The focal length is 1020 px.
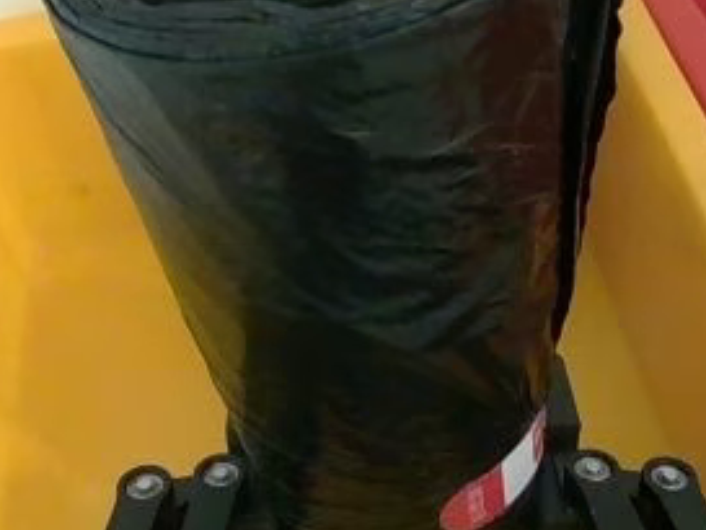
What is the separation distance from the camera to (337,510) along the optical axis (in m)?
0.14

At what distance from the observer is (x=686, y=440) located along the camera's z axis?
0.723 feet

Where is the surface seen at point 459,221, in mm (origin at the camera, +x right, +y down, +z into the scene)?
(11, -4, 102)

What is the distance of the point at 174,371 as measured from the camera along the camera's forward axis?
270 millimetres

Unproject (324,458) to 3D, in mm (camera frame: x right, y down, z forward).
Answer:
(-4, 25, 131)

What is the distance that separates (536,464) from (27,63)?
0.577 ft

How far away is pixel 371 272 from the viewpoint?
0.10m

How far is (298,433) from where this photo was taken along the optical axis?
0.13 meters

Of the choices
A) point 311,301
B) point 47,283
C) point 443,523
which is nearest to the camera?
point 311,301

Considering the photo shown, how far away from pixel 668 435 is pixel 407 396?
5.25 inches

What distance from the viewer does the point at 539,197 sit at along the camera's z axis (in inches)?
4.33

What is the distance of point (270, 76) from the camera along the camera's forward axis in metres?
0.09

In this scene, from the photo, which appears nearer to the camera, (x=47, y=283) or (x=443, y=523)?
(x=443, y=523)

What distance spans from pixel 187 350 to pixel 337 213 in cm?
18.4

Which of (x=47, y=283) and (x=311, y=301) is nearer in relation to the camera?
(x=311, y=301)

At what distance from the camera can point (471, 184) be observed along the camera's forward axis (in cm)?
10.0

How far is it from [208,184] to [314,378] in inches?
1.22

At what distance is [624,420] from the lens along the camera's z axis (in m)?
0.24

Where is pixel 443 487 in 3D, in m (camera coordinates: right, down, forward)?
(0.012, 0.030, 0.137)

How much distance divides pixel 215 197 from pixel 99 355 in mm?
189

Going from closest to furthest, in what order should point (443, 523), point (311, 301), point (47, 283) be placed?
point (311, 301) < point (443, 523) < point (47, 283)

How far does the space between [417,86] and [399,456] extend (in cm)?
5.7
